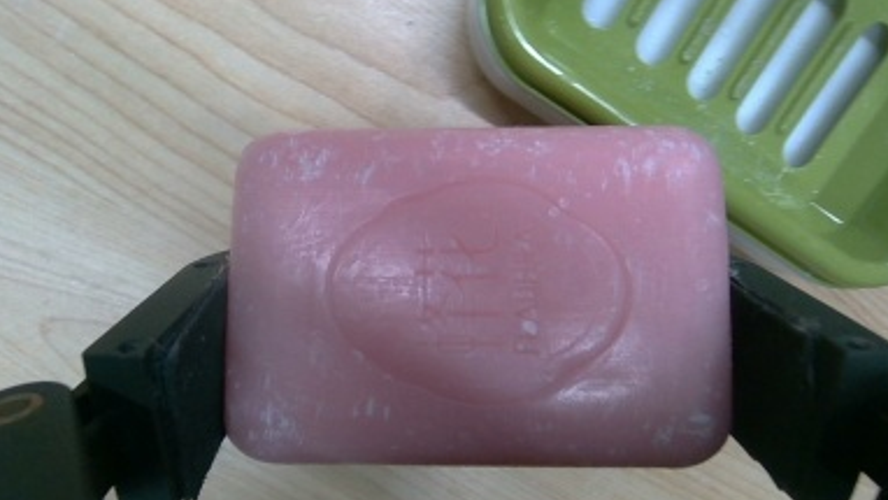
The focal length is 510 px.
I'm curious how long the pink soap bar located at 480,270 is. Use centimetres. 7.3
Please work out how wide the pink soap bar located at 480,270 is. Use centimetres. 4.7
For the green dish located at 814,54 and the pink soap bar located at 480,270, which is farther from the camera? green dish
